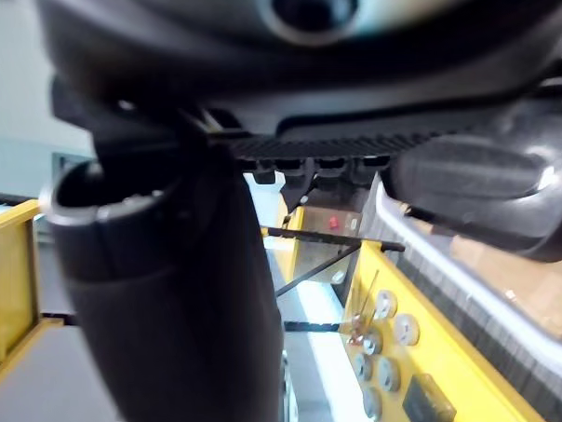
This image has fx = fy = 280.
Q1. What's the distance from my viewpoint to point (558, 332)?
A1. around 20.3 centimeters

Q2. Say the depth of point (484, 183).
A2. around 23.9 centimeters

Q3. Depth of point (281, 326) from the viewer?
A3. around 9.2 centimeters

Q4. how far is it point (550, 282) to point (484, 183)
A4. around 9.0 centimeters

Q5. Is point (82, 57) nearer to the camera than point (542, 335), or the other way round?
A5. point (82, 57)

